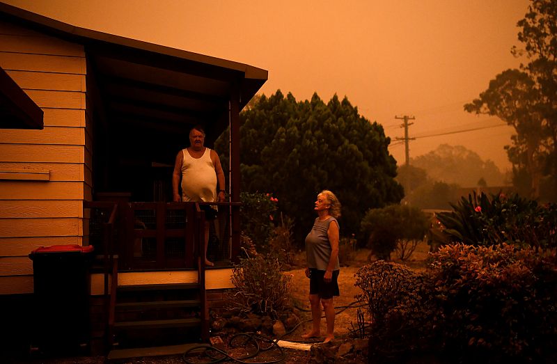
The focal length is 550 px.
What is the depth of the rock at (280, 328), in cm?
679.7
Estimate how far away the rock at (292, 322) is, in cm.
699.2
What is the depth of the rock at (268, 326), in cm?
679.7
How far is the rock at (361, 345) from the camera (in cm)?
551.8
